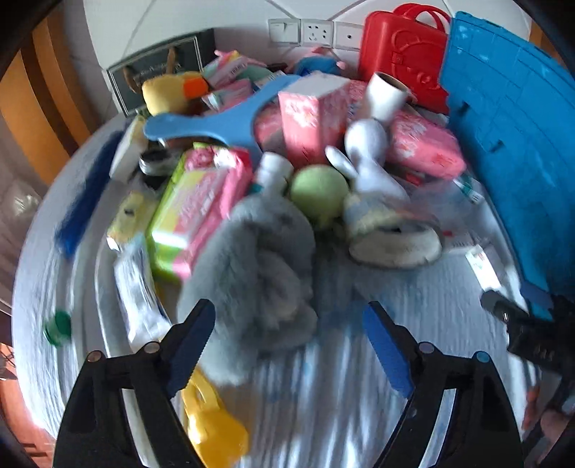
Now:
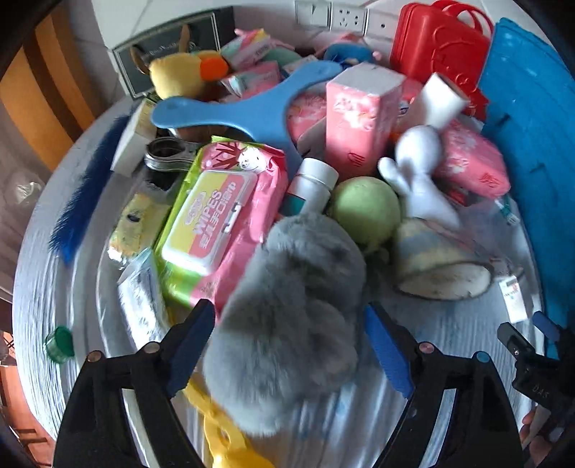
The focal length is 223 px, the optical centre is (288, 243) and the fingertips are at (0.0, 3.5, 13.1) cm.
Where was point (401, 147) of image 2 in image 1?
[349, 139]
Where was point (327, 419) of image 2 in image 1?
[295, 381]
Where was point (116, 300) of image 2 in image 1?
[112, 283]
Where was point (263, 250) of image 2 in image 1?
[227, 220]
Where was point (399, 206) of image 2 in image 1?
[348, 187]
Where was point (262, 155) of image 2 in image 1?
[231, 154]
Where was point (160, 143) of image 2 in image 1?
[151, 153]
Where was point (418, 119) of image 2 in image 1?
[363, 114]
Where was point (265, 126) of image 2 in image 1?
[236, 132]
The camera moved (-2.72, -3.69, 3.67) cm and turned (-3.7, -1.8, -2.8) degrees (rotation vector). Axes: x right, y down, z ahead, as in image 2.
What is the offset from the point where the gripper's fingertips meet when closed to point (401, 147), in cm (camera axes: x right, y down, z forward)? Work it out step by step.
In image 1: (349, 139)
Lens distortion: too large to triangulate
Depth by eye: about 17.3 cm
Right of the camera: about 10.5 cm
Down from the camera: about -8.9 cm
Offset = (right, down, depth) - fingertips = (10.5, -8.9, 17.3) - (0.0, 3.5, 13.1) = (10.5, -12.4, 4.2) cm
Would the fingertips close on that exact spot? no
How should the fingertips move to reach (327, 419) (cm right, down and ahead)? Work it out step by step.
In image 1: (295, 381)
Lens distortion: too large to triangulate
Depth by eye: about 14.2 cm
Right of the camera: about 3.3 cm
Down from the camera: about 14.8 cm
Offset = (right, down, depth) - fingertips = (3.3, 14.8, 14.2) - (0.0, 3.5, 13.1) = (3.3, 11.3, 1.1) cm
Would the fingertips close on that exact spot? no
